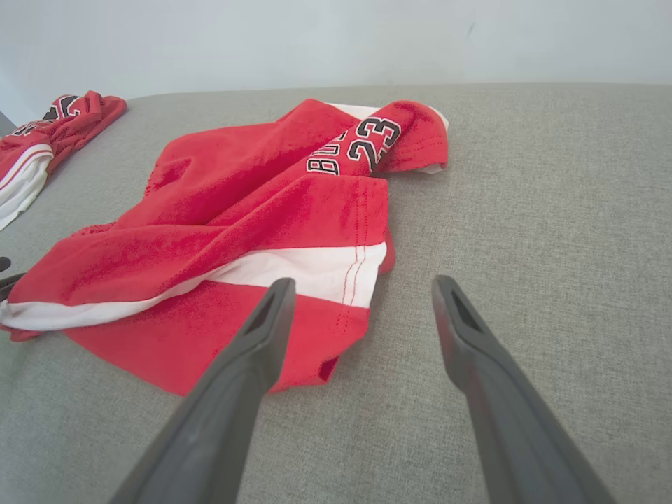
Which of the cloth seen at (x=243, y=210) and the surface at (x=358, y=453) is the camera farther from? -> The cloth seen at (x=243, y=210), by depth.
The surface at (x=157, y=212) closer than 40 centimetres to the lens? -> yes
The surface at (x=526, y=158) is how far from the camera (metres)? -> Roughly 0.24 metres from the viewpoint.
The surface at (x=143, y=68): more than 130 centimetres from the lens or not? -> no
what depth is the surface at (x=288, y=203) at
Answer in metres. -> Looks like 0.23 metres.
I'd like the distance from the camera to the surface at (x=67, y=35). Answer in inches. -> 29 inches, roughly.
